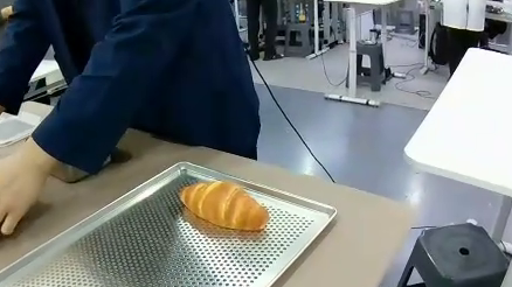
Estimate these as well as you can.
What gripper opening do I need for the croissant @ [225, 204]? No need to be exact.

6cm

